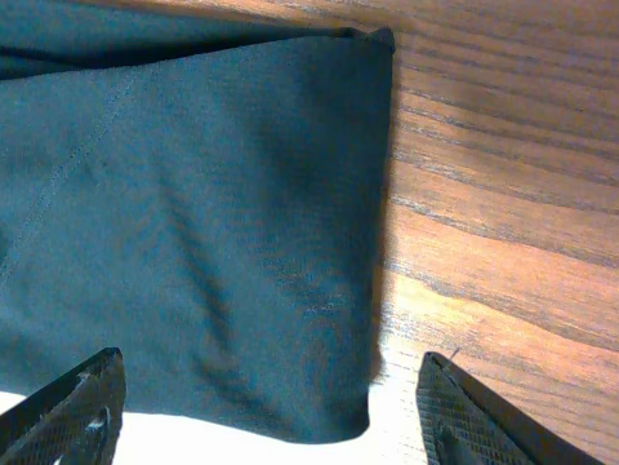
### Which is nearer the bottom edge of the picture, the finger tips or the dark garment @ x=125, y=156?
the finger tips

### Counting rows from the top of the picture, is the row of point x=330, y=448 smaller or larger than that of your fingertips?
larger

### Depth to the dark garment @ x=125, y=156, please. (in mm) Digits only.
177

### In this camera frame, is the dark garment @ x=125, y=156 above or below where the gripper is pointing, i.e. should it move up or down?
up

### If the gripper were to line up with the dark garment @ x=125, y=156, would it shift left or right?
left

